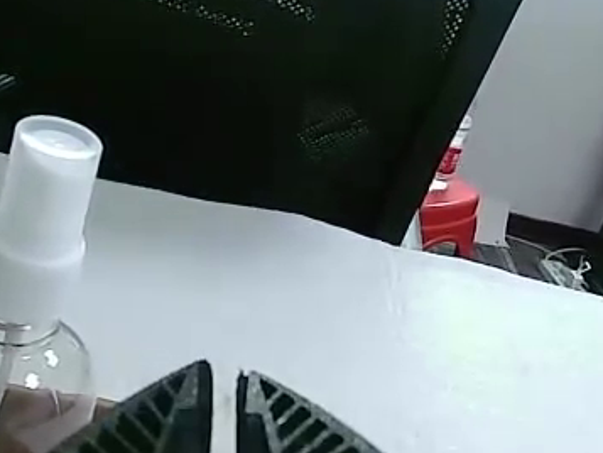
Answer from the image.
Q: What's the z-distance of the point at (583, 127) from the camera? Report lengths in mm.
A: 1900
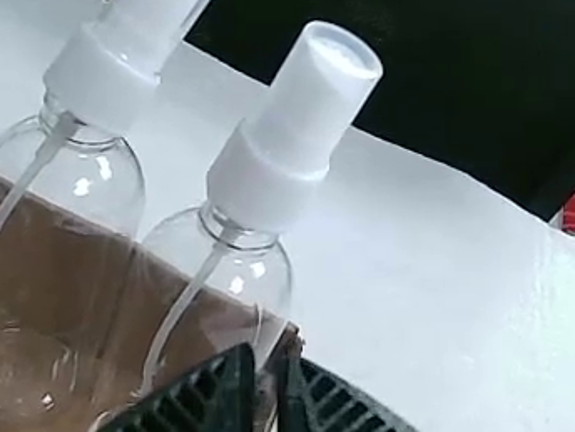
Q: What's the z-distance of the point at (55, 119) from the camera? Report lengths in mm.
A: 197
